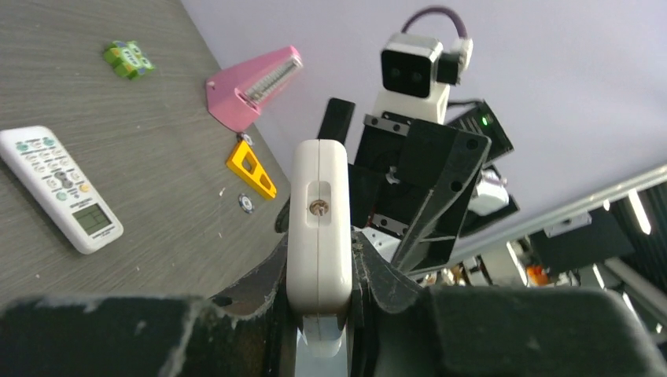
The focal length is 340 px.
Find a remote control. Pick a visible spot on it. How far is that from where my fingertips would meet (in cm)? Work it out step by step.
Where the fingertips would meet: pixel (326, 231), depth: about 14.9 cm
Remote control: pixel (35, 156), depth: about 31.1 cm
Forward = object depth - fingertip depth = 31.1 - 14.9 = 16.2 cm
Right of the fingertips: about -27.2 cm
Down from the fingertips: about -4.9 cm
Straight-line distance = sqrt(forward^2 + right^2 + down^2) = sqrt(16.2^2 + (-27.2)^2 + (-4.9)^2) = 32.0 cm
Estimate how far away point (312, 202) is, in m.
0.093
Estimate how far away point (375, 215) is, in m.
0.293
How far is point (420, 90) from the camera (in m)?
0.270
